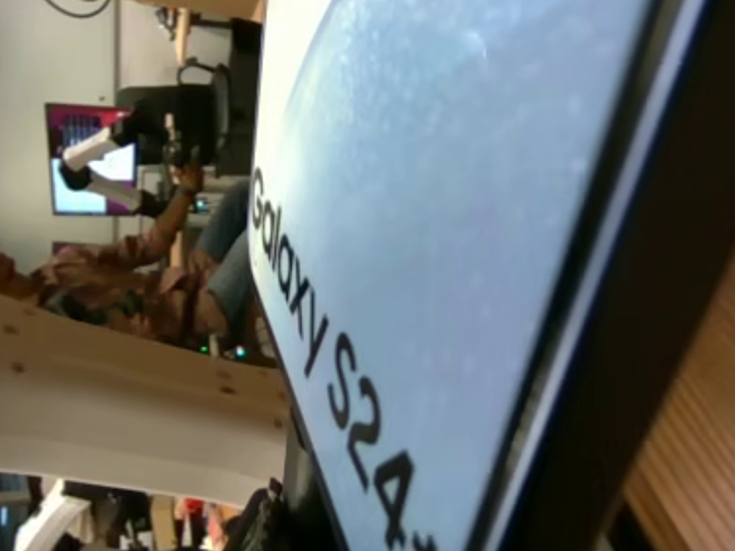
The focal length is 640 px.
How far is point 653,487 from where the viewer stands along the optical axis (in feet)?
1.110

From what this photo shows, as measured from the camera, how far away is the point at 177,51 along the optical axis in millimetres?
3421

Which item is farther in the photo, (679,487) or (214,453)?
(679,487)

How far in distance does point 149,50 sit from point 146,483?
3933 millimetres

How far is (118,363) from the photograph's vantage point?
0.252 metres

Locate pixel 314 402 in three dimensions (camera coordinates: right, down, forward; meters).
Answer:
(-0.007, 0.016, 0.077)

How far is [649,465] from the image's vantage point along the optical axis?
0.341m

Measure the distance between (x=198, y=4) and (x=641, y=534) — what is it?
676 millimetres

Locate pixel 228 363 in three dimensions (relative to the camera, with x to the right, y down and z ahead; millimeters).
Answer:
(-66, 42, 296)

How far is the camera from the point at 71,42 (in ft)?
11.621

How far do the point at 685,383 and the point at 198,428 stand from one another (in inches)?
9.29

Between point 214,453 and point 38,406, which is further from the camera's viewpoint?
point 214,453

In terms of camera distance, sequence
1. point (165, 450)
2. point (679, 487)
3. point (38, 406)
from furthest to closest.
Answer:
1. point (679, 487)
2. point (165, 450)
3. point (38, 406)

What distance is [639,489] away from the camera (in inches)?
13.64

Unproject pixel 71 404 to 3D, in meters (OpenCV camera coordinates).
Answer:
(-0.112, 0.049, 0.232)

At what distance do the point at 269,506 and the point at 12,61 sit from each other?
13.571ft

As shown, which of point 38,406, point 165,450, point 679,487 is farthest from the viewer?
point 679,487

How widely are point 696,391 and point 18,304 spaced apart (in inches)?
12.28

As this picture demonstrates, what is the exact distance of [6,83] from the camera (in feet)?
11.500

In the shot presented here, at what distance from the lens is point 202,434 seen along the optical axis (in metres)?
0.261

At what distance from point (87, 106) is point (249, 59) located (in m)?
0.927

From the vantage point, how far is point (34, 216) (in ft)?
12.270
